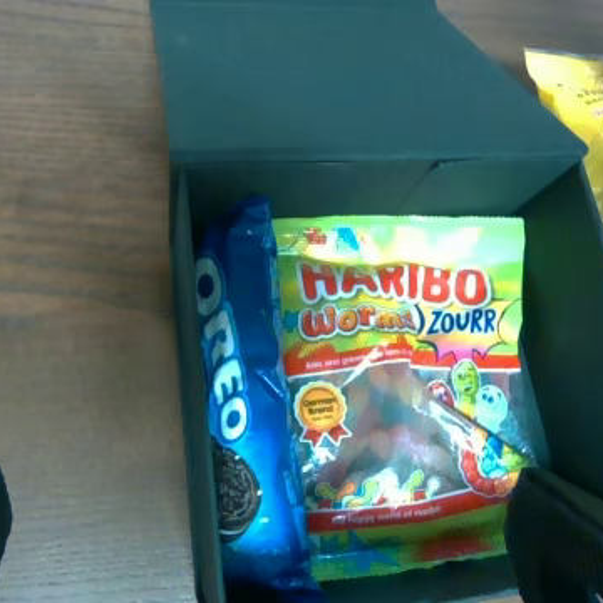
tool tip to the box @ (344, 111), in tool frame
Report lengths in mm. Right by 44 mm, up by 39 mm, forward by 209 mm
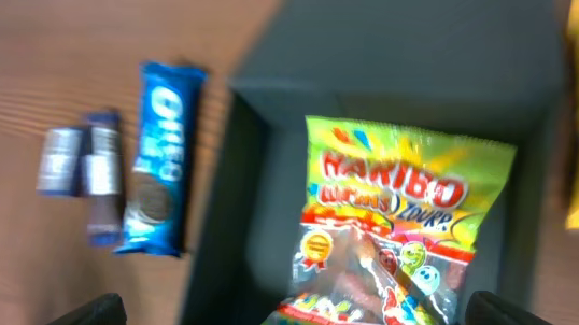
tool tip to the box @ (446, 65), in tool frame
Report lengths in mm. Right by 91 mm, up by 54 mm, forward by 147 mm
